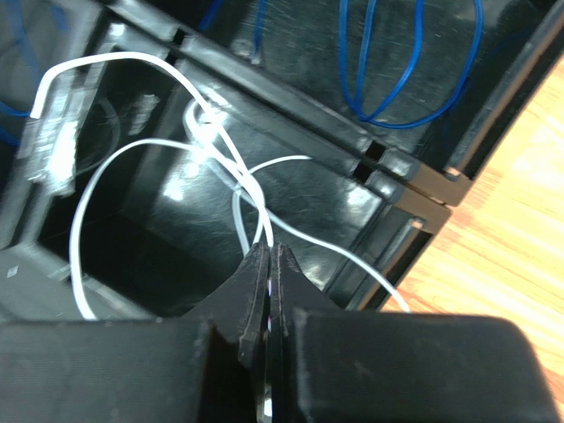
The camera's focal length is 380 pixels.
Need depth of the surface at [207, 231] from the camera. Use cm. It's roughly 24.5 cm from the lens.
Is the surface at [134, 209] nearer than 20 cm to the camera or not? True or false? false
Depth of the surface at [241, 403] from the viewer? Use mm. The surface at [241, 403] sits about 62 mm away.
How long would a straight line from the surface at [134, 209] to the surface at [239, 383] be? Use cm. 21.7 cm or so.
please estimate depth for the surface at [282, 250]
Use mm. 134 mm from the camera.
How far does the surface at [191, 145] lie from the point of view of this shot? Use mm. Somewhere near 234 mm.
